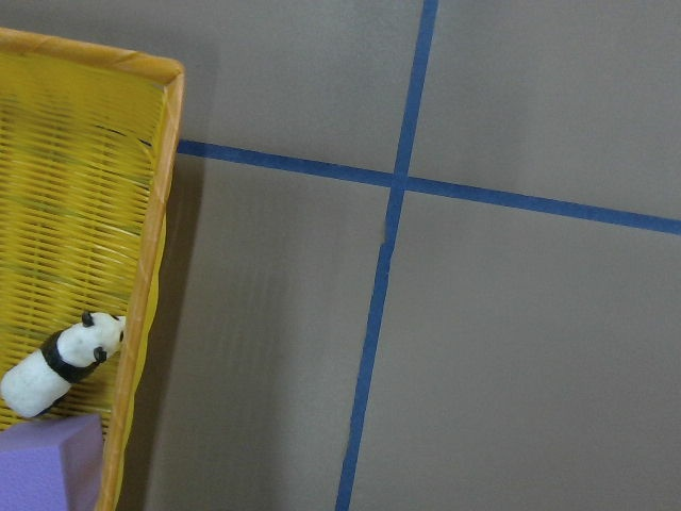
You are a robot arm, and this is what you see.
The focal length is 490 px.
### Tell me how far into the scene the purple block located at column 49, row 467 sits, measured from the camera. In centimetres, please.
29.3

### For this image, determine the depth of the panda located at column 57, row 362. In centimetres, please.
30.4

### Roughly how far is the panda located at column 57, row 362 from point column 465, row 146 in the actual scene? In centimetres, please.
30.2

### What is the distance between point column 441, row 71 and the purple block located at column 49, row 467, measured point to point? In centimetres, please.
35.7

### please estimate depth for point column 493, row 444
In centimetres, please.
35.7

### What's the range from the camera to point column 76, row 16? In centimetres, please.
34.7

### Please compute the straight-line distance between point column 76, row 16 and point column 139, row 125. In centimetres, please.
10.2

### From the camera, how far is point column 465, row 146? In centimetres, please.
34.7

